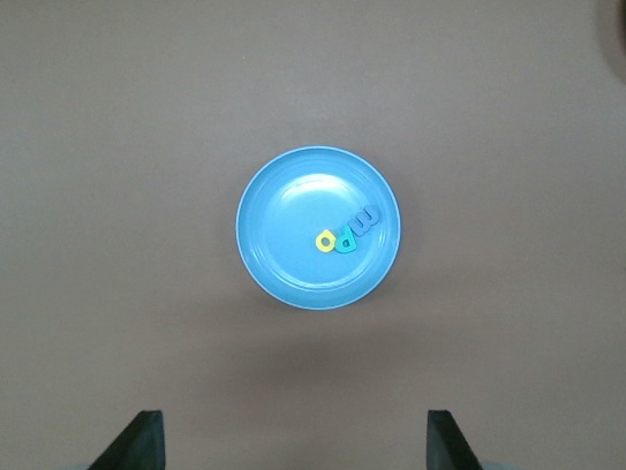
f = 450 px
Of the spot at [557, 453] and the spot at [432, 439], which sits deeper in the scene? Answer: spot at [557, 453]
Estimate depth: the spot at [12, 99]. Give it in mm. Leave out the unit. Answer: 554
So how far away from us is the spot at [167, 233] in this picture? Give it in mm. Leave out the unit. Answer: 568
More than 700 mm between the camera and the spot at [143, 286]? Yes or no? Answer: no
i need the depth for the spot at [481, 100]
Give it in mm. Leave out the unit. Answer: 545
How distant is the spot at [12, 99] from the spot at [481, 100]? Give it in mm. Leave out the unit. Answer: 571
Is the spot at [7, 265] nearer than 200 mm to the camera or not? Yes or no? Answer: no
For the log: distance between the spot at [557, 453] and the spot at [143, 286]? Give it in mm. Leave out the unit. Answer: 602
